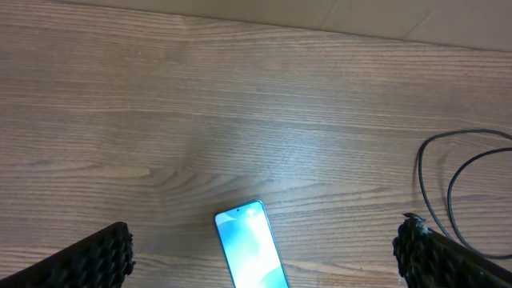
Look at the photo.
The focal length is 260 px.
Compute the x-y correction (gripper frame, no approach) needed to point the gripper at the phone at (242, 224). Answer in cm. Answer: You'd move 2 cm to the left and 20 cm down.
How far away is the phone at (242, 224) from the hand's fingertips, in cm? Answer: Close to 30 cm.
